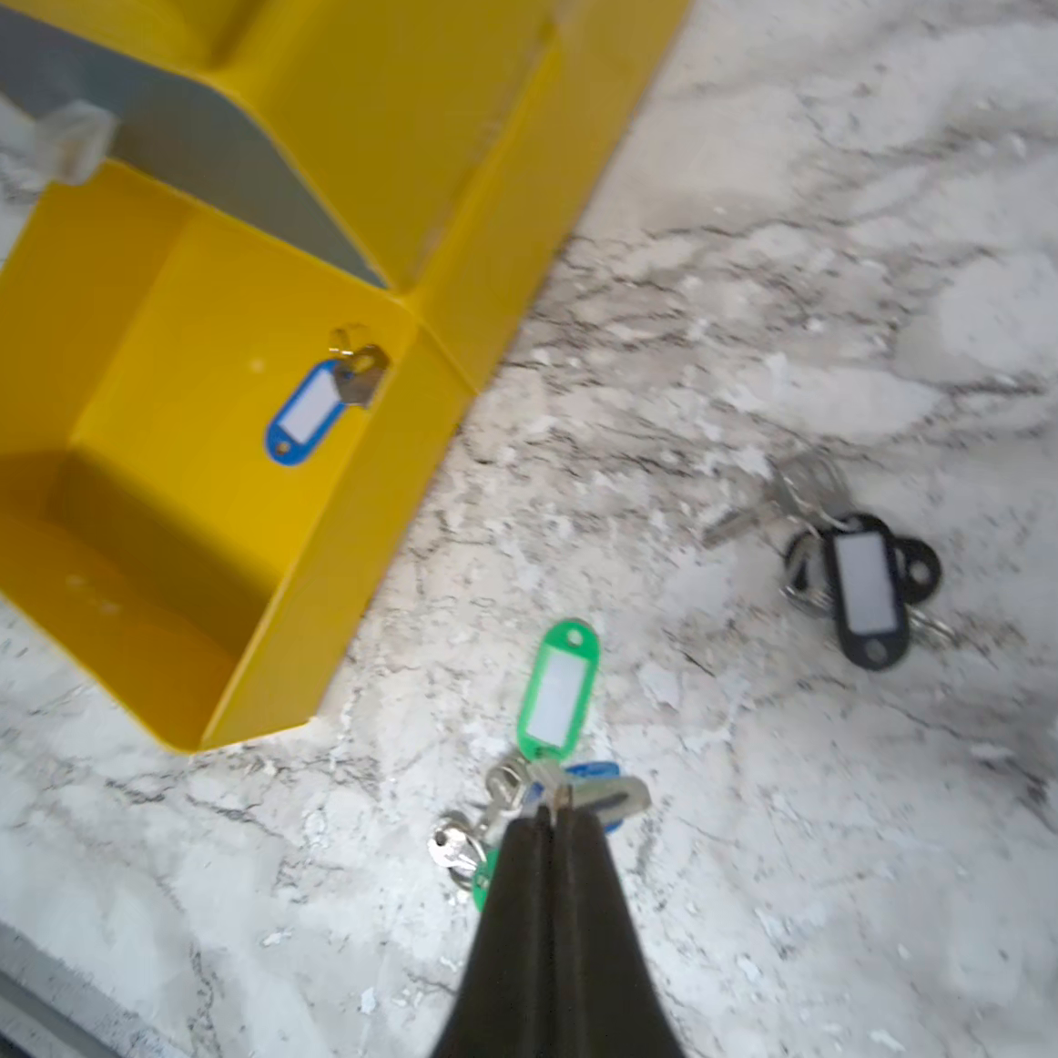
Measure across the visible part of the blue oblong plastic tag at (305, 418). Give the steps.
Real size ≈ 4.3 cm
Edges: (273, 460), (336, 380)
Size in pixels = √((336 - 273)² + (460 - 380)²) = 102 px
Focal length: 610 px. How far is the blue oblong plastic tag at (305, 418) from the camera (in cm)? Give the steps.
Distance = focal length · real size / size in pixels = 610 · 4.3 / 102 = 25.7 cm
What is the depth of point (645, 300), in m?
0.247
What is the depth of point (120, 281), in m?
0.277
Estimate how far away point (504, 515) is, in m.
0.241
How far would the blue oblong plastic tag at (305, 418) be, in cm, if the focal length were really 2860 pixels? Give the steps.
Distance = focal length · real size / size in pixels = 2860 · 4.3 / 102 = 120.6 cm
